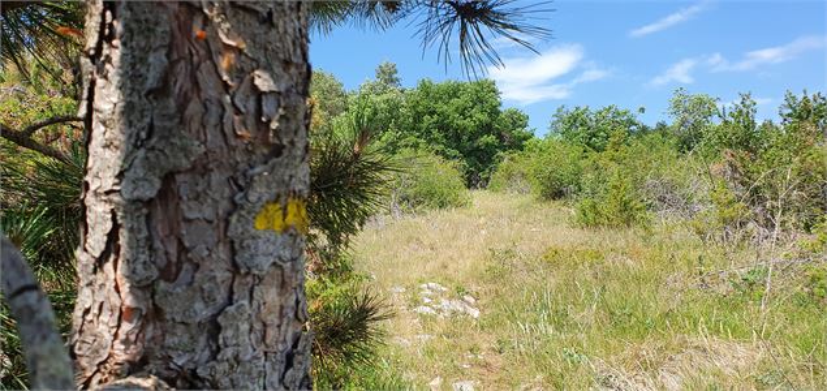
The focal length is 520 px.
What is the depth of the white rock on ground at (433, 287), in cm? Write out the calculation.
Endpoints: (420, 285), (448, 289)
Real size ≈ 30.4 cm
Apparent size = sqrt((448 - 420)^2 + (289 - 285)^2) = 28 px
Depth = focal length * real size / apparent size = 520 * 30.4 / 28 = 564.6 cm
